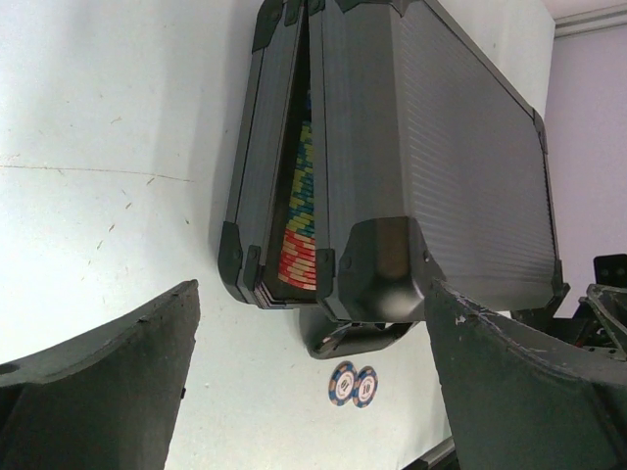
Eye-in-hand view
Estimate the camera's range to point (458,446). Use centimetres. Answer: Close to 11.5cm.
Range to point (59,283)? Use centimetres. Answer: It's roughly 21.7cm from the lens.
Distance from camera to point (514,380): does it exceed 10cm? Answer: no
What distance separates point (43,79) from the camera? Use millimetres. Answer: Somewhere near 202mm.
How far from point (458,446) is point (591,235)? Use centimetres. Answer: My estimate is 79.7cm.
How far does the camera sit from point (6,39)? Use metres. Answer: I'd estimate 0.190m.
